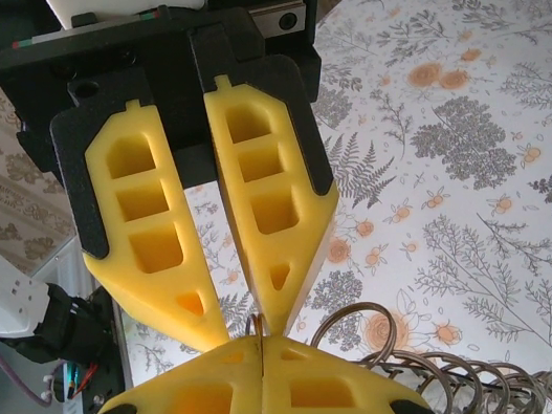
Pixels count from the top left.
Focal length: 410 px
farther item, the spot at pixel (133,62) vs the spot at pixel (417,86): the spot at pixel (417,86)
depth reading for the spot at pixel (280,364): 7.6cm
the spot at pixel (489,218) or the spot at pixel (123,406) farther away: the spot at pixel (489,218)
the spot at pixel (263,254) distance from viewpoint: 9.6cm
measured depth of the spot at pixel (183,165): 14.7cm
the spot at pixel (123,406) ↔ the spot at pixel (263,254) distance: 4.4cm
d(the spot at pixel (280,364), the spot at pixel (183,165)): 9.0cm
